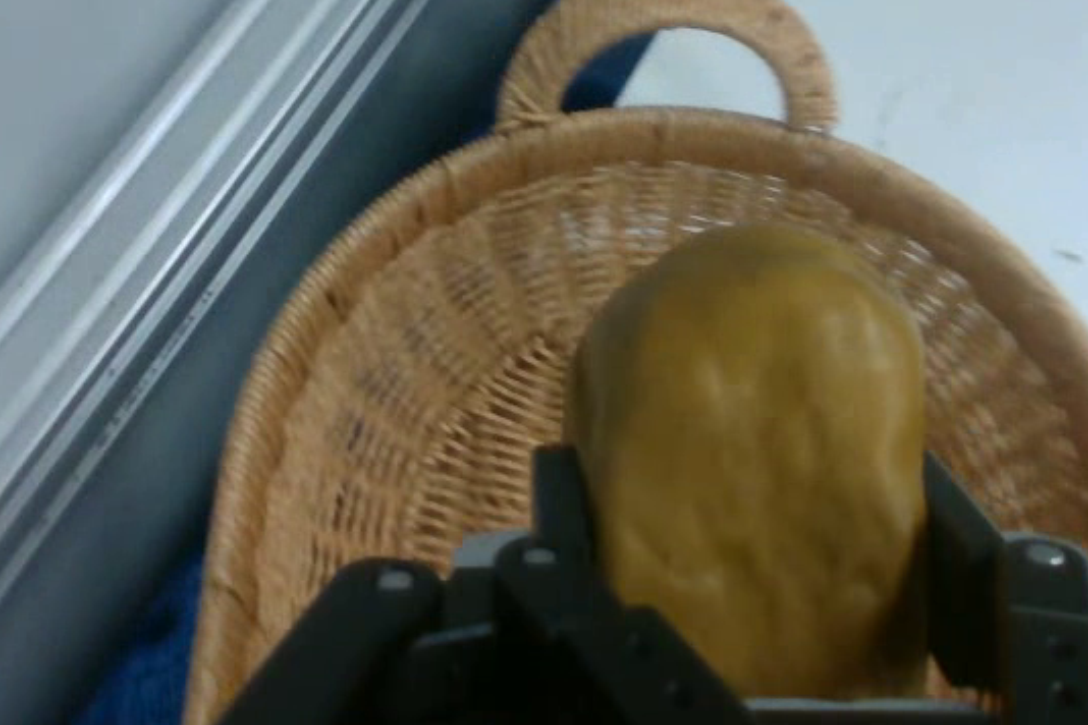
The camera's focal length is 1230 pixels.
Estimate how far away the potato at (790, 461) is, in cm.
15.5
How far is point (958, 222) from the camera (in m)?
0.382
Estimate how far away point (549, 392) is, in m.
0.433
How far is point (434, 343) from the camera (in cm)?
41.5
